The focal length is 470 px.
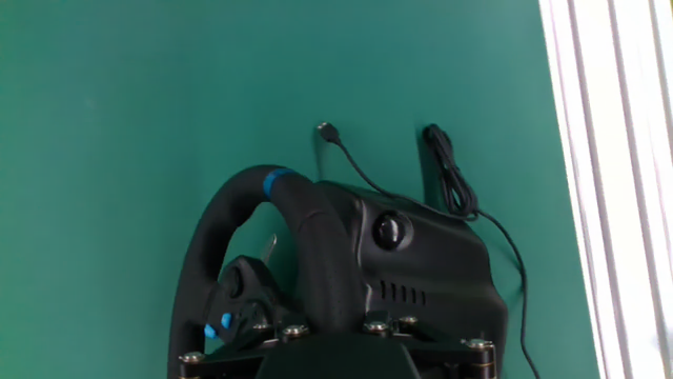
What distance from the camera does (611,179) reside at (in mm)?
512

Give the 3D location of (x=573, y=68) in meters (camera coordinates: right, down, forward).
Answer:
(0.251, -0.137, 0.514)

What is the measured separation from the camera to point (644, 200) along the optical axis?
0.510m

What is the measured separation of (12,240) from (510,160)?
576mm

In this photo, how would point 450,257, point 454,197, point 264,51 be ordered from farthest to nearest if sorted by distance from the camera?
point 264,51, point 454,197, point 450,257

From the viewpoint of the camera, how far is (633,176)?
511 millimetres

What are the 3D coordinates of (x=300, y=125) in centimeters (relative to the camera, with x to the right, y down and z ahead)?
(-4.5, -7.9, 53.1)

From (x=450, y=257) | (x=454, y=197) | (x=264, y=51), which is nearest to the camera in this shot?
(x=450, y=257)

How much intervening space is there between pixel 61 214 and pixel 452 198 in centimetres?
44.2

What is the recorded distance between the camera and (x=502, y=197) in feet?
1.695

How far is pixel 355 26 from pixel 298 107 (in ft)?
0.360

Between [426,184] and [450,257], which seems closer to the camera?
[450,257]

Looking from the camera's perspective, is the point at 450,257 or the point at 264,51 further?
the point at 264,51

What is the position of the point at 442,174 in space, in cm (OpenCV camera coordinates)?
(10.6, -2.3, 49.5)

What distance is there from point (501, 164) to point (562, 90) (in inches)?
4.06

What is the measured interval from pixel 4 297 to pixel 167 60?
1.103 ft

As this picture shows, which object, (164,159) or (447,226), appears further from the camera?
(164,159)

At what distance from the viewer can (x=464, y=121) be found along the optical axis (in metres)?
0.519

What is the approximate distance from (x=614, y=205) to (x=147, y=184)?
0.515 m

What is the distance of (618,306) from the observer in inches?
20.16

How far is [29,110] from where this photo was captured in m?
0.554

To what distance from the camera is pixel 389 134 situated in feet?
1.719

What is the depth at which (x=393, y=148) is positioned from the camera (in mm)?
524
